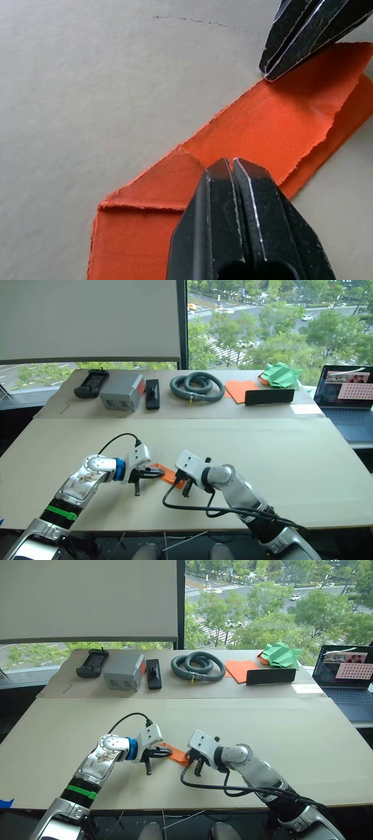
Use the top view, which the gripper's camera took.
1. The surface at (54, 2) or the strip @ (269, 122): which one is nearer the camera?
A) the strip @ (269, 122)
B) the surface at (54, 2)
A
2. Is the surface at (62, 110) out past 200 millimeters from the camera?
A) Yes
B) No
B
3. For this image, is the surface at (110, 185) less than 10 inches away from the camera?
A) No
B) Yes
B
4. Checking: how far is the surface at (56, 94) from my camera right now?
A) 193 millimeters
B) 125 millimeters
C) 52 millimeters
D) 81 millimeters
B
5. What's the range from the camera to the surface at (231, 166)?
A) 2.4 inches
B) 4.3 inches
B
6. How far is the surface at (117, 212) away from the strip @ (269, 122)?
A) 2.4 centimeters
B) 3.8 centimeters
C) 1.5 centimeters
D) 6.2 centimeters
D
